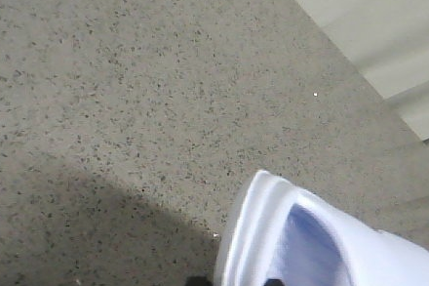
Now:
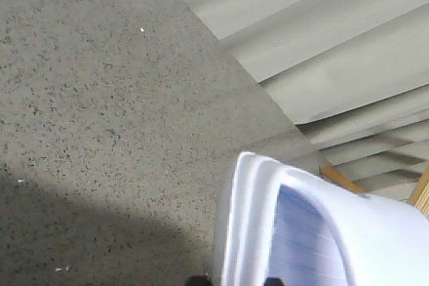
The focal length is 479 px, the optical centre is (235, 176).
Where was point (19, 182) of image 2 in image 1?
[215, 233]
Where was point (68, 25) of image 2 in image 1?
[256, 94]
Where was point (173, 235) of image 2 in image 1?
out of view
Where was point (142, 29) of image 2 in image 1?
[316, 93]
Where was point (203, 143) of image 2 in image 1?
[368, 203]
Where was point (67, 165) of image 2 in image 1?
hidden
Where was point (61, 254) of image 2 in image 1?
out of view
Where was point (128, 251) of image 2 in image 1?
out of view
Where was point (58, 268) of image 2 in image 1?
out of view
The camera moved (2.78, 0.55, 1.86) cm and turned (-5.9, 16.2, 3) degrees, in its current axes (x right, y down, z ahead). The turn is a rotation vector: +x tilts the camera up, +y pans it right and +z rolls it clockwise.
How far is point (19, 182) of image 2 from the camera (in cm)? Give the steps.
Match in image 1: (215, 233)
Lens distortion: small
Corrected for the turn = (215, 233) rotated by (5.9, -16.2, -3) degrees = (76, 189)
Shift in x = 76 - 19 = 57 px
Pixels from centre = 76 - 235 = -159 px
Depth = (focal length * move right - pixels from centre * move ahead) / shift = (479 * 2.78 - (-159) * 1.86) / 57 = (1331.62 - (-295.74)) / 57 = 1627.36 / 57 = 28.6 cm
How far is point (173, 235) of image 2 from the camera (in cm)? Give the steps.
Match in image 1: out of view, so can't triangulate
Estimated depth ~ 42.5 cm
